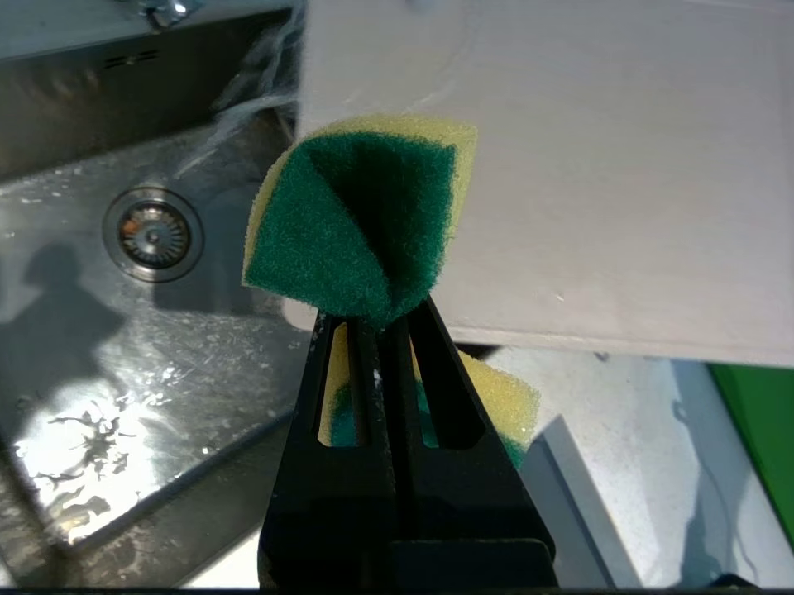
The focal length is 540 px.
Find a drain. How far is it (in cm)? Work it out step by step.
Location: (150, 226)
Opposite edges: (104, 235), (201, 235)
Size in the image = 201 - 104 = 97 px
True size ≈ 11.4 cm
Distance = focal length * true size / size in the image = 540 * 11.4 / 97 = 63.5 cm
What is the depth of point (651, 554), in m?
0.626
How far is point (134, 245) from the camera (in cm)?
64.3
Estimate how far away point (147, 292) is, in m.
0.636
